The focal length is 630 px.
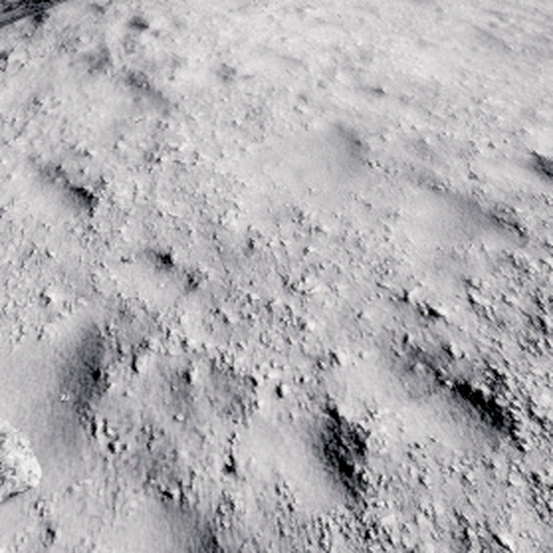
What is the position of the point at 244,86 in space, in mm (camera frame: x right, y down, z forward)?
(-457, -2609, 8487)

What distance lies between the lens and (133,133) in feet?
24.7

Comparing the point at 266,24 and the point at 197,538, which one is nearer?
the point at 197,538

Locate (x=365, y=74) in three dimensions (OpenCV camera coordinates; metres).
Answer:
(1.18, -2.79, 8.76)

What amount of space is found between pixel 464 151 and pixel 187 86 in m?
3.69

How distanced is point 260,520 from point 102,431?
4.20ft

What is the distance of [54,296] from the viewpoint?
5.49m

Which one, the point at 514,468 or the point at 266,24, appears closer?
the point at 514,468

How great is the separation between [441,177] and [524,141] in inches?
48.9

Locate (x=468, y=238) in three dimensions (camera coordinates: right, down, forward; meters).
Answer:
(1.71, -0.37, 6.15)

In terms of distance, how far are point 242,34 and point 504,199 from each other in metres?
5.29

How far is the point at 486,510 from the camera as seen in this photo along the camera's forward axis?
14.0 feet

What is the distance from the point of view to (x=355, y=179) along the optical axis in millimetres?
6849

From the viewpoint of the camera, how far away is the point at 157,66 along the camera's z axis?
8.96m

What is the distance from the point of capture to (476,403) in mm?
4822

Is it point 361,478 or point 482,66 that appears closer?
point 361,478

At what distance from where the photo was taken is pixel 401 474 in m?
4.43

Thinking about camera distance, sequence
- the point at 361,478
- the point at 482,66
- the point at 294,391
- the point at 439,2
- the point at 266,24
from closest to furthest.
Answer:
the point at 361,478, the point at 294,391, the point at 482,66, the point at 266,24, the point at 439,2

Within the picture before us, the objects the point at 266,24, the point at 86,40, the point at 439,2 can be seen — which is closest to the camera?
the point at 86,40

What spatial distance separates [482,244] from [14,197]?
187 inches

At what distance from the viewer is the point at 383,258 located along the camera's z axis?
5.90m

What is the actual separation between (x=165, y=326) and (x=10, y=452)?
5.21ft

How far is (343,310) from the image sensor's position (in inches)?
214
